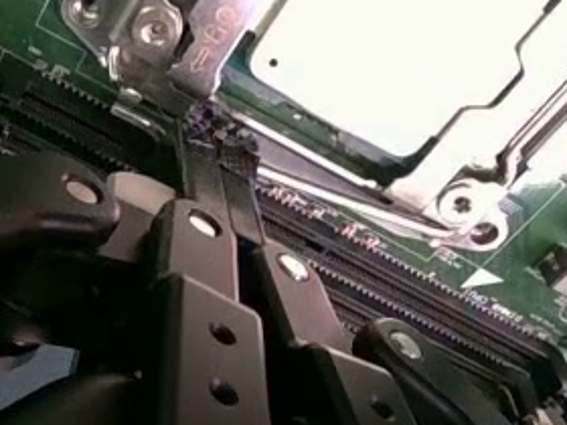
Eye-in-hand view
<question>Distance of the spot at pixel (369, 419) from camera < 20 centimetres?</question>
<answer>Yes</answer>
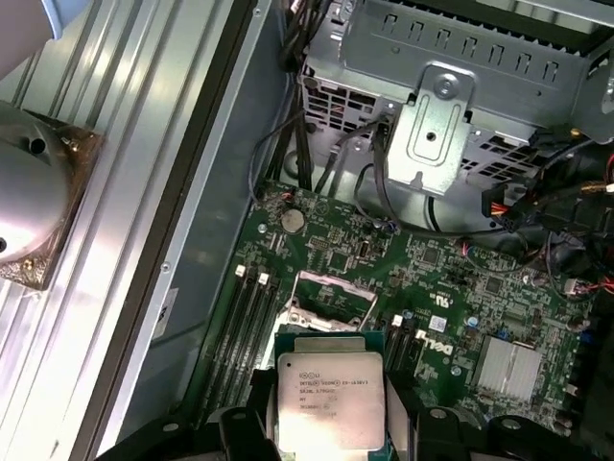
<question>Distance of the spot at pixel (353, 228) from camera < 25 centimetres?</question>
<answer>No</answer>
